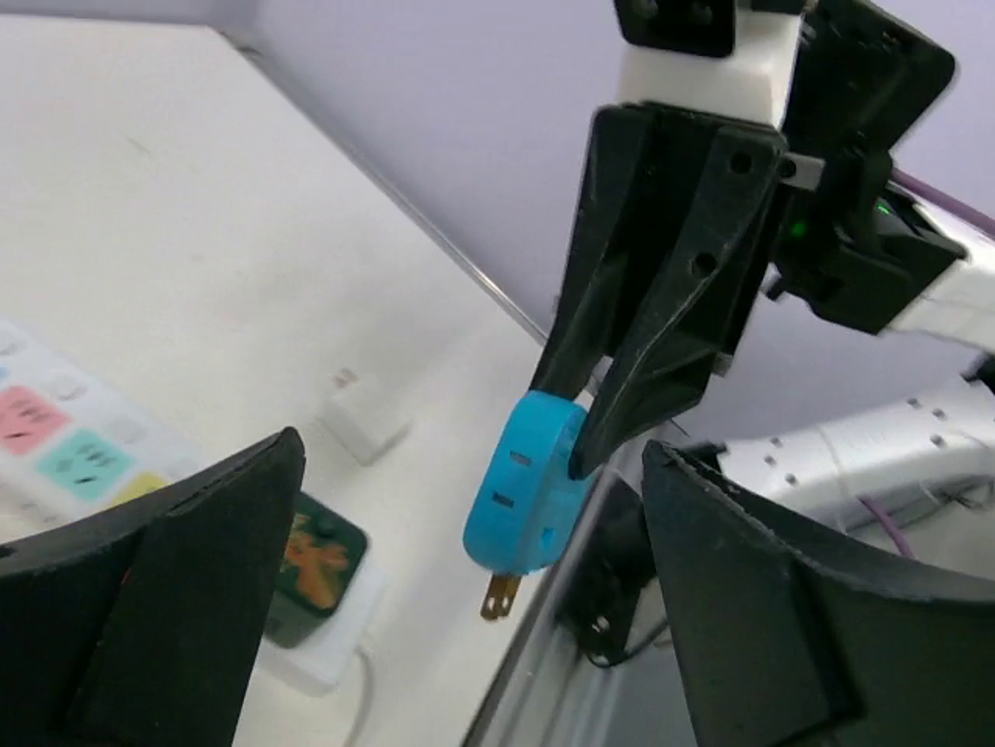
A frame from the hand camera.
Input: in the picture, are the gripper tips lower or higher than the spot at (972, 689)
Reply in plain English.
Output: The gripper tips are higher in the picture.
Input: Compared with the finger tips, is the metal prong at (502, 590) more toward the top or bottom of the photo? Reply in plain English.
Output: The metal prong at (502, 590) is closer to the bottom edge than the finger tips.
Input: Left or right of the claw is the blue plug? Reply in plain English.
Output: Right.
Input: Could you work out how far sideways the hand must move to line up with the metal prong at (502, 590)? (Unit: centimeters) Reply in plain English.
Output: Estimate: 0.8 centimetres to the right.
